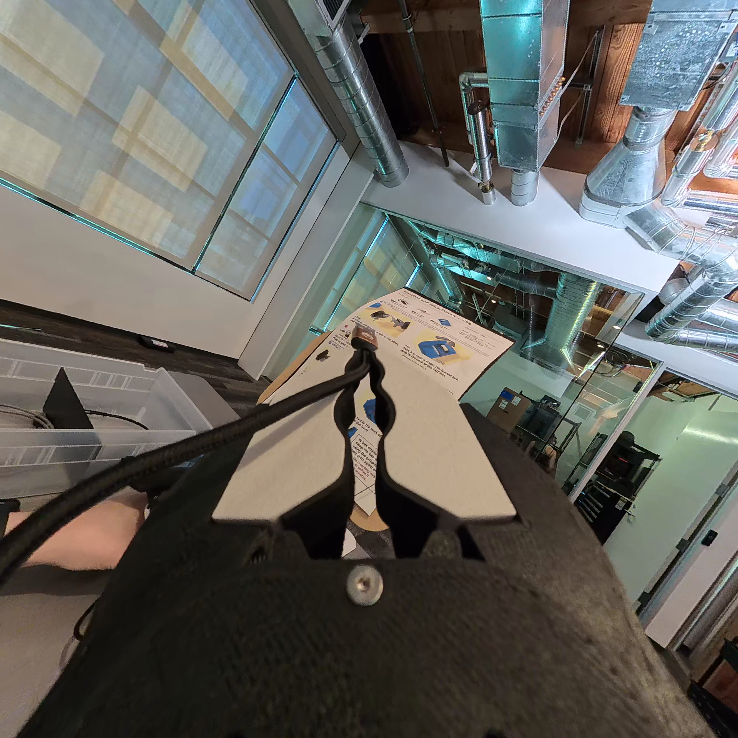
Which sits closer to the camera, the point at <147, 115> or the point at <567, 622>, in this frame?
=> The point at <567, 622>
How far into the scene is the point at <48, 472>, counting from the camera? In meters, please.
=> 0.36 m
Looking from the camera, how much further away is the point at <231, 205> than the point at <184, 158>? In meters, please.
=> 0.45 m
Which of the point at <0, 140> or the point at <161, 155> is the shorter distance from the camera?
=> The point at <0, 140>
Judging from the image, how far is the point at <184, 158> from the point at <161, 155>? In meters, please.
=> 0.16 m
